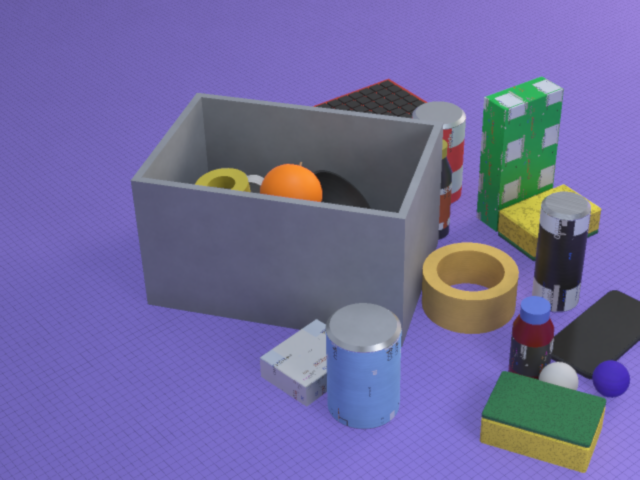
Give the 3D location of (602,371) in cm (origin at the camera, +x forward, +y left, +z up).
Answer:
(120.1, -28.8, -13.4)

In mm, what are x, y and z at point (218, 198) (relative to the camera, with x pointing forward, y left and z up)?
(1242, 107, 44)

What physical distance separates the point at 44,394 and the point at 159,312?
0.560 ft

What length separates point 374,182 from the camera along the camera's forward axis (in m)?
1.409

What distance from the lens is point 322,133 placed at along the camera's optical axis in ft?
4.559

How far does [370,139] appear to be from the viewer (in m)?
1.376

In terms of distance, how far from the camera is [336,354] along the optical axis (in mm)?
1140

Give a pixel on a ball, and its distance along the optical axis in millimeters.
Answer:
(611,379), 1194 millimeters

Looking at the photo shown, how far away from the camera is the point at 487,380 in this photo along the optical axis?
4.078 ft

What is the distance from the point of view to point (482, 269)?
1360 millimetres

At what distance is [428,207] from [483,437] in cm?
28.8

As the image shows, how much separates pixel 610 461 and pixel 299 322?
14.49 inches

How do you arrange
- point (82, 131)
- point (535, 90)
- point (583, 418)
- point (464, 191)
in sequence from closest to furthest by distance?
point (583, 418) → point (535, 90) → point (464, 191) → point (82, 131)

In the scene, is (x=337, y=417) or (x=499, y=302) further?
(x=499, y=302)

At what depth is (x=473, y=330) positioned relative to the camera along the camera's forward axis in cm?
130.1

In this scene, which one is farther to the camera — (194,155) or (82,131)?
(82,131)

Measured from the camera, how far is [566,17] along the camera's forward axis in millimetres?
1953

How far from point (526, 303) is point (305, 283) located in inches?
9.41
